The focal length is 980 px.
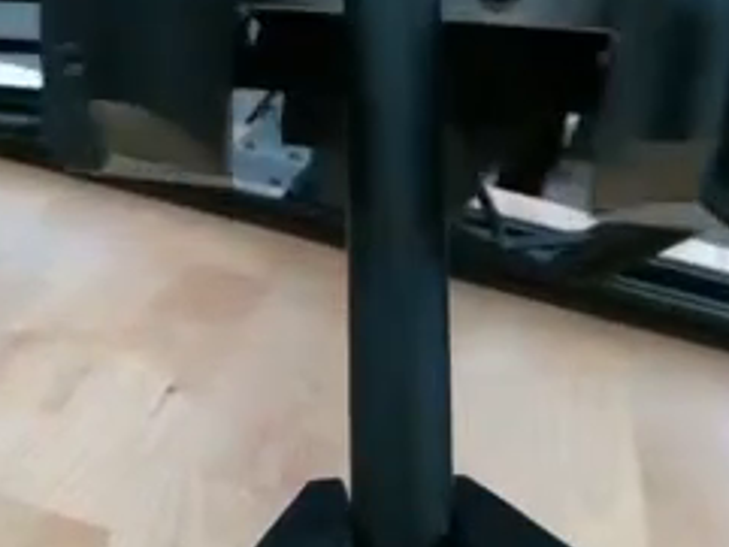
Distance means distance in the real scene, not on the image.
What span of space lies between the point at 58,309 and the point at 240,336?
84mm

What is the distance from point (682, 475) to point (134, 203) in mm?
330

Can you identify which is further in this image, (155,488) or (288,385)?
(288,385)

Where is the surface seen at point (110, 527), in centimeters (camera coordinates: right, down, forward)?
(-8.6, 8.6, 32.0)

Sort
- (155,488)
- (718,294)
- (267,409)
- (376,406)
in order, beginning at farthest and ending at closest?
(718,294)
(267,409)
(155,488)
(376,406)

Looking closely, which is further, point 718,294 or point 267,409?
point 718,294

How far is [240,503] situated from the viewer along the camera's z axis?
34.6 centimetres

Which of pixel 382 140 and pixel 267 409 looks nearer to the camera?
pixel 382 140

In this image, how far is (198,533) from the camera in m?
0.326

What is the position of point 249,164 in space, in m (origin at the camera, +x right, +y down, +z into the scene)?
(-0.071, -0.065, 0.595)

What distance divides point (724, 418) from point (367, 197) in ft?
1.411

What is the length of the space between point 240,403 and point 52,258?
0.487 feet

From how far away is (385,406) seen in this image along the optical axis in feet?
0.294

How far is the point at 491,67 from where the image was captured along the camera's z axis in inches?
6.47

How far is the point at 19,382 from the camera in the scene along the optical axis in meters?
0.383

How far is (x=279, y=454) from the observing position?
378 millimetres

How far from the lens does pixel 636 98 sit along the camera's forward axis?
0.373ft

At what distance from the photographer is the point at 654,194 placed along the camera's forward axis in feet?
0.395

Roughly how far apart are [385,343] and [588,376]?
416mm

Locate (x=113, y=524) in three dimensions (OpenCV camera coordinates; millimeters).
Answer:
(-85, 85, 322)

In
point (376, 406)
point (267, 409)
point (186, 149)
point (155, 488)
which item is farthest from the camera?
point (267, 409)

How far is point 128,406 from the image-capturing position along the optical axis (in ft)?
1.266

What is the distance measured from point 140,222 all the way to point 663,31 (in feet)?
1.519
